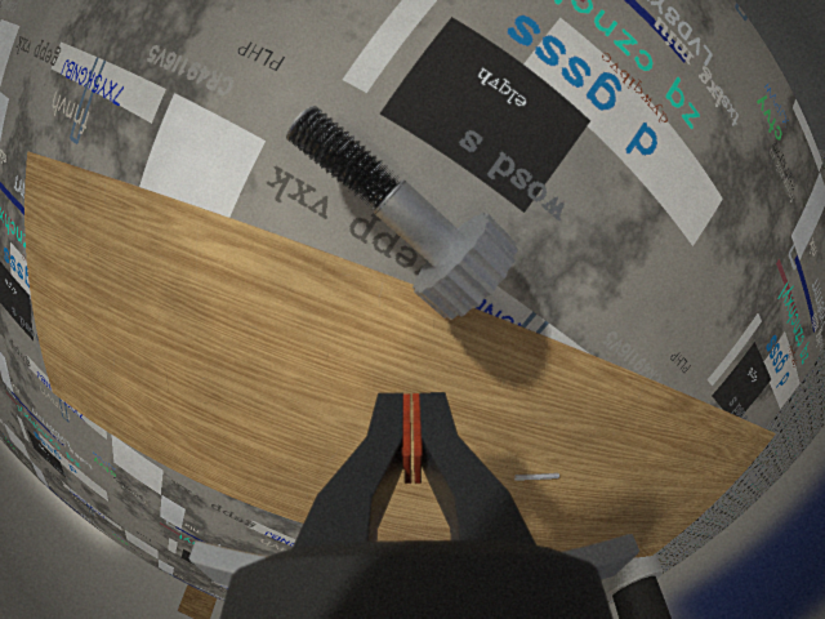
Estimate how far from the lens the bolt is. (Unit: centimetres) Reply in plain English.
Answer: In camera coordinates, the bolt has a depth of 11.0 cm.
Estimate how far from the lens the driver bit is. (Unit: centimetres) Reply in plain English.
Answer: In camera coordinates, the driver bit has a depth of 19.6 cm.
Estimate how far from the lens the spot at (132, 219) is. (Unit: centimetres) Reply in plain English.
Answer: In camera coordinates, the spot at (132, 219) has a depth of 13.3 cm.
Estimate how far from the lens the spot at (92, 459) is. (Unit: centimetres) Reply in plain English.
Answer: In camera coordinates, the spot at (92, 459) has a depth of 22.8 cm.
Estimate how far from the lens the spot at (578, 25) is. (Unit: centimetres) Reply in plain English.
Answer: In camera coordinates, the spot at (578, 25) has a depth of 9.8 cm.
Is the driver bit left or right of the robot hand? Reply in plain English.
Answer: Aligning the TCP with the driver bit requires a shift to the right.
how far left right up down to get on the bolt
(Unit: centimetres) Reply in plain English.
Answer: Before approaching the bolt, the arm must first move 0.1 cm to the right and 5.7 cm up.
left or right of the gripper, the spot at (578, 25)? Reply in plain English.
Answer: Relative to the end effector, the spot at (578, 25) falls on the right.
